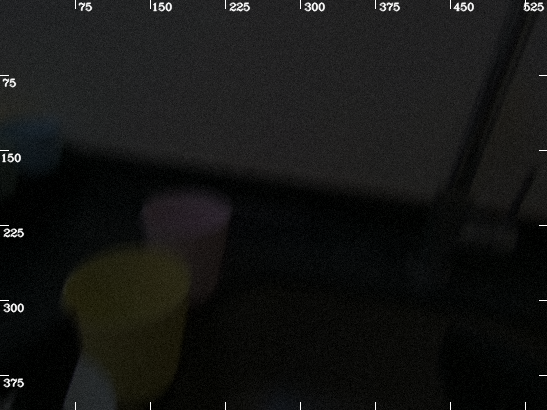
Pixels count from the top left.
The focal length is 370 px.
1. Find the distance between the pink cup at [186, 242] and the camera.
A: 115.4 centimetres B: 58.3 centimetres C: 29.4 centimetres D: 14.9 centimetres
C
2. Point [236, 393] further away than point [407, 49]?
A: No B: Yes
A
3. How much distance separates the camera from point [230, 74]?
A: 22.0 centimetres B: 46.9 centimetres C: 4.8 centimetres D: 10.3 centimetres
B
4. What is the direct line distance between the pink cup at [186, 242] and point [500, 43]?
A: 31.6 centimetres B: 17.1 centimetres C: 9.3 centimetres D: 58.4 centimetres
A
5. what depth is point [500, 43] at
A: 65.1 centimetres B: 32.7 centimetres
B
